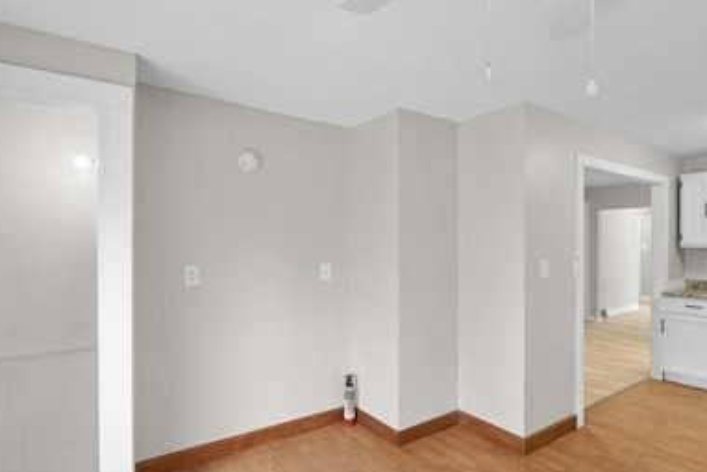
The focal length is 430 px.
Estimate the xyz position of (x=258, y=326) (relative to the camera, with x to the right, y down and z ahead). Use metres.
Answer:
(-0.59, 0.63, 3.14)

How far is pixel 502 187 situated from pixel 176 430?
2.58m

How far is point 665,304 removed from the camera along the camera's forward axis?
12.0ft

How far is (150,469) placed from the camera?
9.19 ft

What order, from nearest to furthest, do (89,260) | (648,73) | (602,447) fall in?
(648,73) < (602,447) < (89,260)

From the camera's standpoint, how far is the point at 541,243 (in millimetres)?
2753

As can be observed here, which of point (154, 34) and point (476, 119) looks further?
point (476, 119)

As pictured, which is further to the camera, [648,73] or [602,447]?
[602,447]

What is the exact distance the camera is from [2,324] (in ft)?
9.94

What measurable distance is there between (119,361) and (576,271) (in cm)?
282

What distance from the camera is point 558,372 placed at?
2.80 m

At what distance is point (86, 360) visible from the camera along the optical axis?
3177 millimetres

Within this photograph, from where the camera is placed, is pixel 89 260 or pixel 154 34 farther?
pixel 89 260

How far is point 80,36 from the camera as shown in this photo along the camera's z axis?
2.32 meters

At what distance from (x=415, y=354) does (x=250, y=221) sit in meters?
1.45

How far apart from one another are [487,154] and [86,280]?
9.09 ft

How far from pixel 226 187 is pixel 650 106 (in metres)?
2.90

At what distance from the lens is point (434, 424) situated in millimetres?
3004

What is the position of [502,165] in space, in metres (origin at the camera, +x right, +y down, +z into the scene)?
(1.06, -0.49, 2.86)

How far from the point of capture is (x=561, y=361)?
2.82 m

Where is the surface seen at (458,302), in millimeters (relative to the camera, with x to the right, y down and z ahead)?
(834, 517, 3196)

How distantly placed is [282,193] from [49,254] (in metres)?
1.41

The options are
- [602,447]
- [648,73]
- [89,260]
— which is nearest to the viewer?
[648,73]
